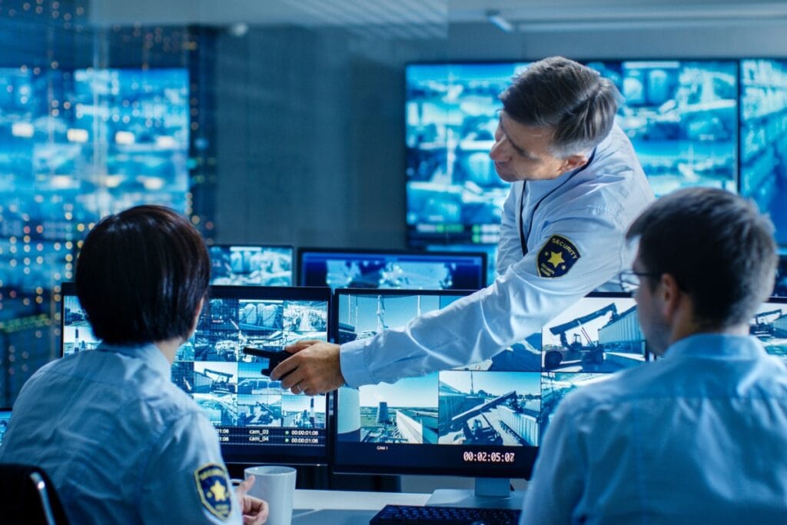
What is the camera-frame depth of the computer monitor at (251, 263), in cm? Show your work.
Edges: (211, 265), (294, 266)
Physical span across the line of sight ≈ 29.4 cm
Apparent span = √((294 - 211)² + (266 - 265)²) = 83 px
Focal length ≈ 880 px
Depth = focal length · physical span / apparent span = 880 · 29.4 / 83 = 311.7 cm
